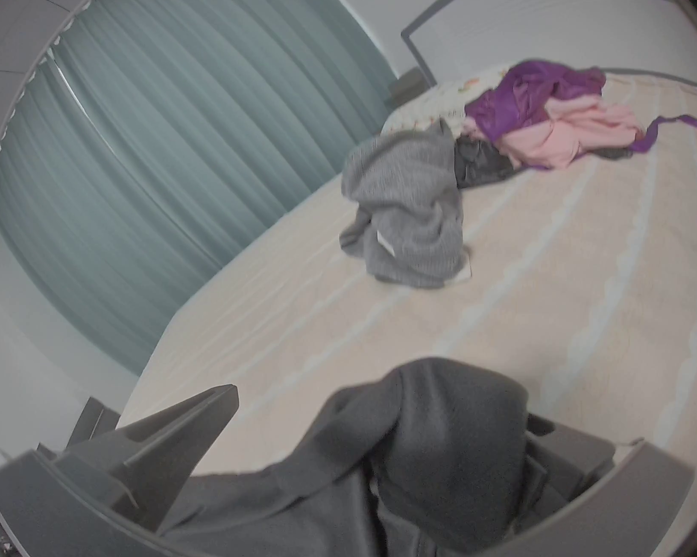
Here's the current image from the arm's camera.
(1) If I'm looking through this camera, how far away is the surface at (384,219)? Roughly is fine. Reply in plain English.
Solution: 8 in.
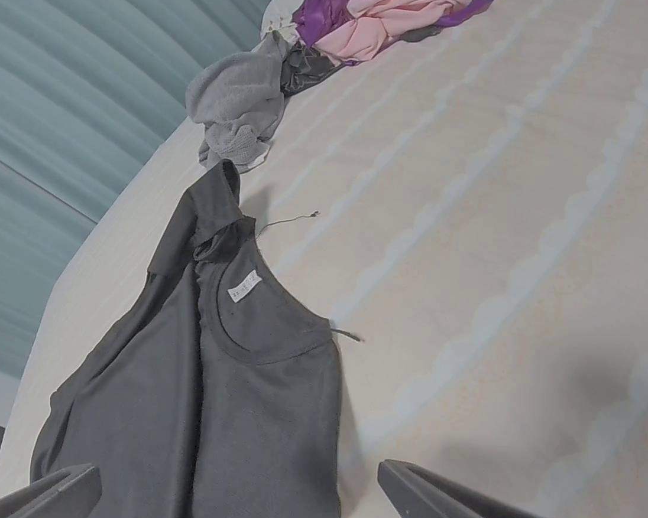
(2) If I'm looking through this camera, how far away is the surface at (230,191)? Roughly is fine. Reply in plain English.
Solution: 11 in.
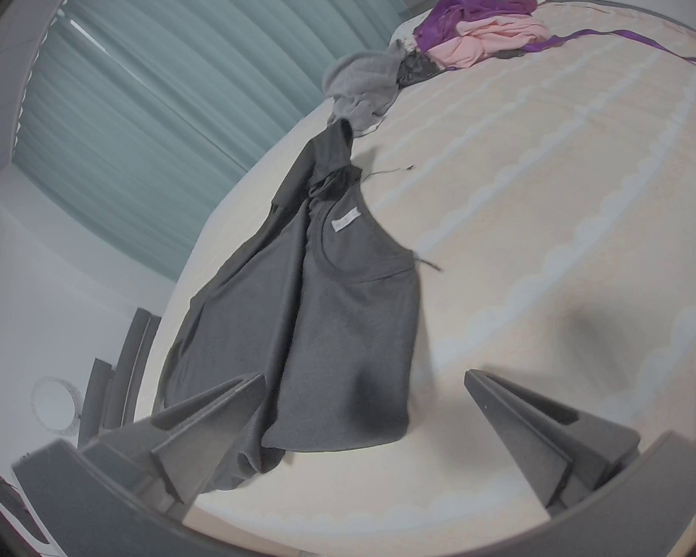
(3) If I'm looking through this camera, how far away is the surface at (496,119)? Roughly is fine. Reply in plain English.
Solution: 6 in.
